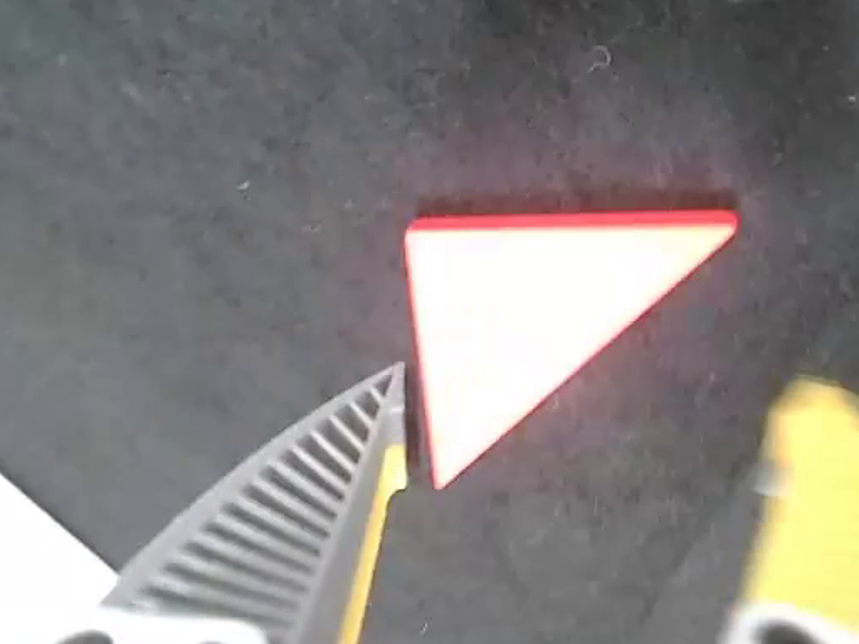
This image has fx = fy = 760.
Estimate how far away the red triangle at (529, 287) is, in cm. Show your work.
Real span ≈ 4.2 cm
Opposite edges: (469, 217), (590, 357)
Span in the image = √((590 - 469)² + (357 - 217)²) = 185 px
Depth = focal length × real span / span in the image = 760 × 4.2 / 185 = 17.3 cm
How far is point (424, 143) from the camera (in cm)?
17.1
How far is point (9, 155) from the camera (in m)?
0.194
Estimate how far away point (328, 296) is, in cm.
19.0
